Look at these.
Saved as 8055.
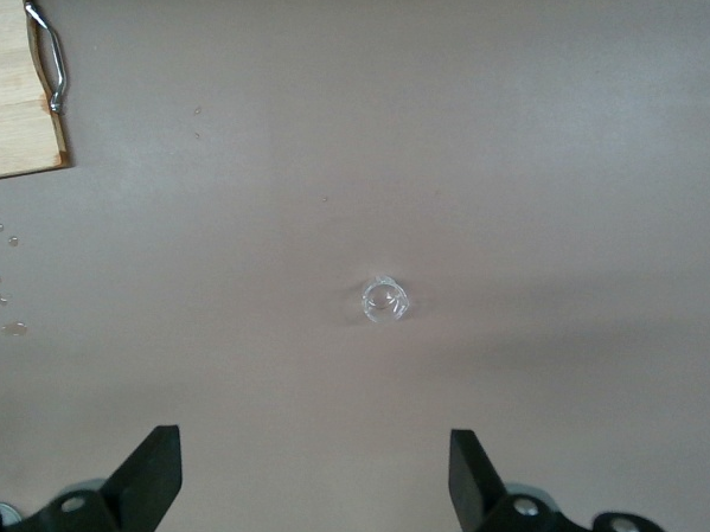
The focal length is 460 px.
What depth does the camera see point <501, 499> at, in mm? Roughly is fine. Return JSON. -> {"estimate_mm": 111}
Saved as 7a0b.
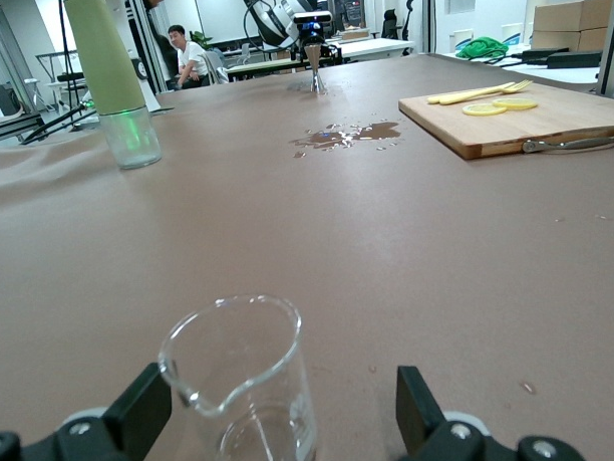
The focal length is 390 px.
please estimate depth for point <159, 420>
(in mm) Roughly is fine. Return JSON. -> {"estimate_mm": 139}
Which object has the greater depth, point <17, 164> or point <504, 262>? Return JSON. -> {"estimate": "point <17, 164>"}
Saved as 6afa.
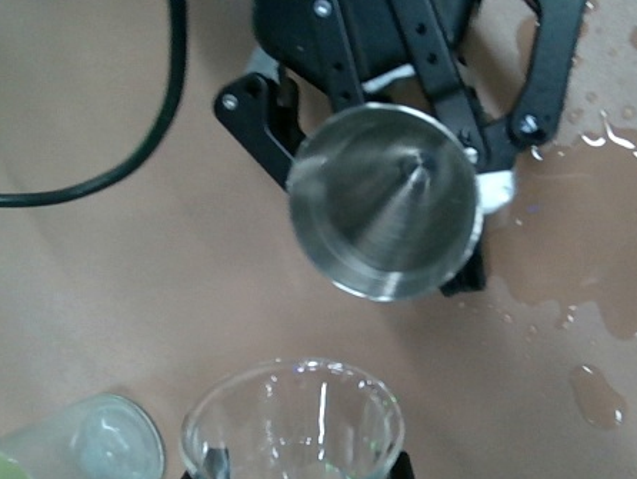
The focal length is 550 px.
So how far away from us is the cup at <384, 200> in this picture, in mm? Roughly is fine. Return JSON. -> {"estimate_mm": 166}
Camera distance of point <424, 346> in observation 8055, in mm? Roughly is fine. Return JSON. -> {"estimate_mm": 574}
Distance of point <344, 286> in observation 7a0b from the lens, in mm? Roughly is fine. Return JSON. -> {"estimate_mm": 245}
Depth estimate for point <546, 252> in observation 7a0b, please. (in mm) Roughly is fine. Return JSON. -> {"estimate_mm": 246}
